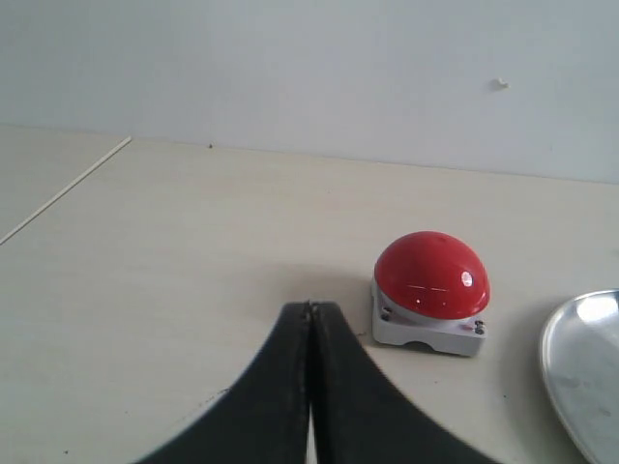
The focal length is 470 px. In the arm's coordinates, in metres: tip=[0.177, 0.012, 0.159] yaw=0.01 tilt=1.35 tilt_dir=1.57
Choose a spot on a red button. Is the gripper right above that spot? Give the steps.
Red button: at (431, 275)
Going straight down, the gripper lands: below the picture
Offset right in the picture ≈ 0.099 m
Offset up in the picture ≈ 0.192 m
Picture right, in the arm's axes = (cos(yaw), sin(yaw)) = (cos(0.01), sin(0.01)) = (1.000, 0.010)
Picture up, in the arm's axes = (-sin(yaw), cos(yaw)) = (-0.010, 1.000)
Move = offset right * picture right + offset up * picture up = 0.099 * (1.000, 0.010) + 0.192 * (-0.010, 1.000) = (0.097, 0.193) m
Goal = tip + move = (0.177, 0.012) + (0.097, 0.193) = (0.274, 0.205) m
Length of the move = sqrt(0.097^2 + 0.193^2) = 0.216 m
Lined up (within 0.02 m)? 0.216 >= 0.02, so no
